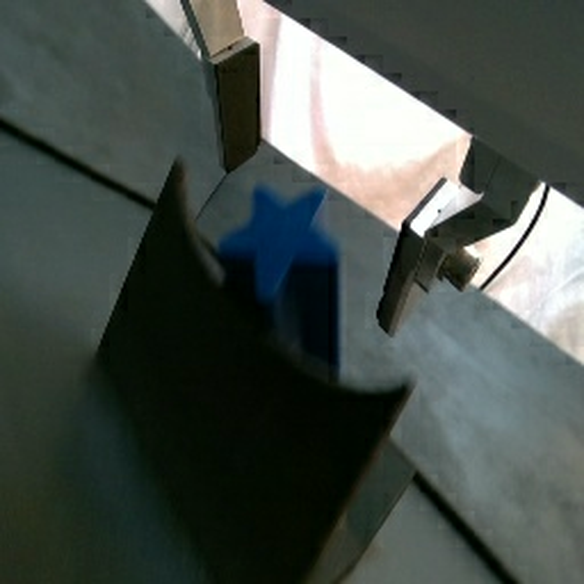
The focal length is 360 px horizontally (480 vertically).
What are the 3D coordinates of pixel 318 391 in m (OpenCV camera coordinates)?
(0.010, 0.021, 0.103)

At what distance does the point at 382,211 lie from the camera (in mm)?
616

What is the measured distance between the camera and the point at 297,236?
4.86 inches

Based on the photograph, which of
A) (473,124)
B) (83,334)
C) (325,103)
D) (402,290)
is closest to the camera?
(473,124)

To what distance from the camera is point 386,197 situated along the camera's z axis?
2.018 feet

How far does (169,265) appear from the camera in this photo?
0.478ft

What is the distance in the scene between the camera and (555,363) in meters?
0.349

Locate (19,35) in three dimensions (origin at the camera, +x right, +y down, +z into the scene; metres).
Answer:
(-0.243, -0.178, 0.325)

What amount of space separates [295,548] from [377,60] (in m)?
0.098

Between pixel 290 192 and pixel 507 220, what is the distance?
0.444m

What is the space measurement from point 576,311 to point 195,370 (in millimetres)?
426

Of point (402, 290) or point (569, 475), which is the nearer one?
point (402, 290)

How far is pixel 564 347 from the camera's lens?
378mm

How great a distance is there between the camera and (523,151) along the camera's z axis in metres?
0.069

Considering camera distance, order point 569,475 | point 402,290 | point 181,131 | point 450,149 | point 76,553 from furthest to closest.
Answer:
1. point 450,149
2. point 181,131
3. point 569,475
4. point 402,290
5. point 76,553

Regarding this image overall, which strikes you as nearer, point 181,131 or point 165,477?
point 165,477

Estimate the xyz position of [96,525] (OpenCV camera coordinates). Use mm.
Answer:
(-55, 50, 103)

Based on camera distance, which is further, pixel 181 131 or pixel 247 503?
pixel 181 131

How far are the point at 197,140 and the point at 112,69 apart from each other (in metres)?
0.128

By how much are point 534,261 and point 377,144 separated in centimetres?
29.5

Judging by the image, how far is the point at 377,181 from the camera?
2.052 feet

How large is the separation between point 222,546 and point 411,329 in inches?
11.99

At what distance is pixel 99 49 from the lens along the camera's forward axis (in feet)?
1.284
